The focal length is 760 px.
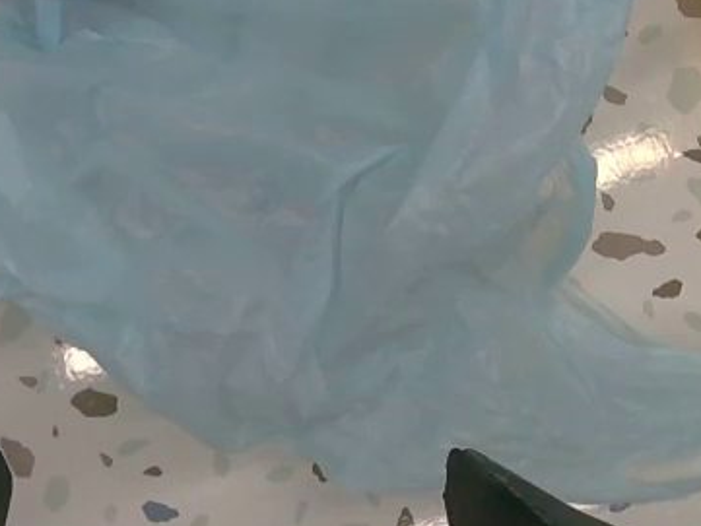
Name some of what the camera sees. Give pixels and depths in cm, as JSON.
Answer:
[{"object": "plastic bag", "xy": [292, 197], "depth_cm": 24.8}]

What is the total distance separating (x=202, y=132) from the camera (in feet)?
0.814

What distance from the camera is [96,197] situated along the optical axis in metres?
0.237

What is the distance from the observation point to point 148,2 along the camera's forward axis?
0.291m

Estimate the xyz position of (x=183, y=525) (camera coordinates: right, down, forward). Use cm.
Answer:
(-7.3, 11.5, 31.7)

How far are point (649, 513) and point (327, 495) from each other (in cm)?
13.9

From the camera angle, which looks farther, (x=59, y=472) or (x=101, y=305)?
(x=59, y=472)

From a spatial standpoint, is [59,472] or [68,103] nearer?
[68,103]

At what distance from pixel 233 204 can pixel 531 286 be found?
0.369 feet

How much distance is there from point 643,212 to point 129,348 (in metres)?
0.236

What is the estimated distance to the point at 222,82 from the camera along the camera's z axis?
275 millimetres

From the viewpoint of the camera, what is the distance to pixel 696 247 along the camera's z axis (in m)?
0.351

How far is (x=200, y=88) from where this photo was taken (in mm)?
269

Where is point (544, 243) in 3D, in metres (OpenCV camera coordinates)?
(0.065, -0.006, 0.268)

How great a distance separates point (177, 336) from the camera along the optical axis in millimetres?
226

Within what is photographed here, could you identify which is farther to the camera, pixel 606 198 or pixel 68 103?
pixel 606 198

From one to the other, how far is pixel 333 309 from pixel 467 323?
75 mm

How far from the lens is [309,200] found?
24.6cm
